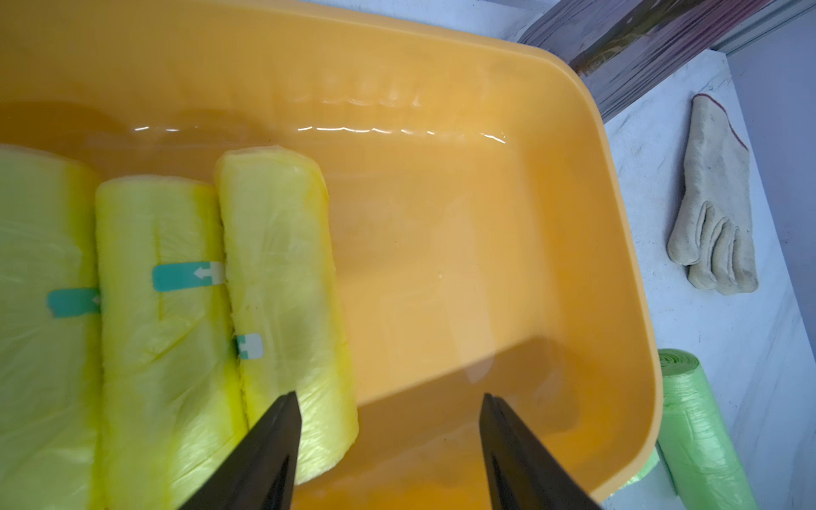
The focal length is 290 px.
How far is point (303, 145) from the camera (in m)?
0.186
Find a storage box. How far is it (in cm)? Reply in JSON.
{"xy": [463, 111], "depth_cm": 21.3}
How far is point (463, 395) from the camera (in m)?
0.203
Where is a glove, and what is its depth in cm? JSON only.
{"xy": [715, 211], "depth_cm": 33.2}
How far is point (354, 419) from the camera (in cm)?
14.3
